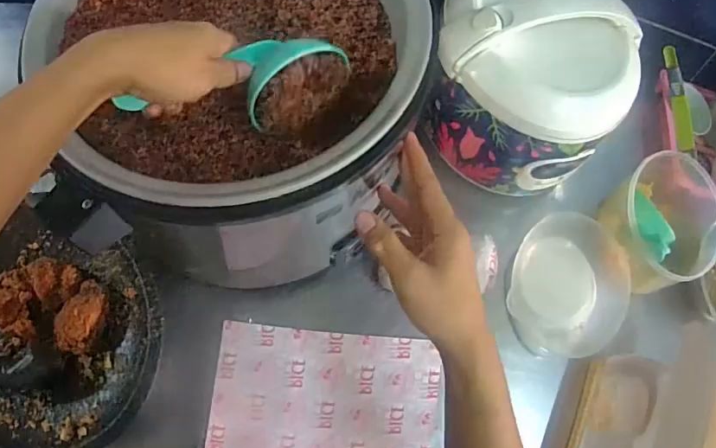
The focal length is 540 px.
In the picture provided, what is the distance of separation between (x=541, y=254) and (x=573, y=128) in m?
0.189

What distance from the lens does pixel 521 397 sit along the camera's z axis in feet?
2.085

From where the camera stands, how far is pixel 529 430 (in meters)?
0.637

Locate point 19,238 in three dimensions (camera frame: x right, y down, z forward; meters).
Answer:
(-0.428, 0.024, 0.583)

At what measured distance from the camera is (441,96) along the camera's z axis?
0.612 metres

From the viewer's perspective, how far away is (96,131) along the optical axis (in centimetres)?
38.8

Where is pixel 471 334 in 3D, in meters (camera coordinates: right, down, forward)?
(0.085, 0.080, 0.379)

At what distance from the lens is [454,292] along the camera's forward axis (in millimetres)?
379

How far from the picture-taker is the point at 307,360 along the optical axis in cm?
62.7

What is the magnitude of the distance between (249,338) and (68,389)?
0.234m

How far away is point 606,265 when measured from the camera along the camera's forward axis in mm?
639

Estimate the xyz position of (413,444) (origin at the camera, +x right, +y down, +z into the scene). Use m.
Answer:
(0.078, 0.262, 0.605)

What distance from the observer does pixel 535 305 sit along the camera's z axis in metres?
0.641

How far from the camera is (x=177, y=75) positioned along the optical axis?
336 millimetres
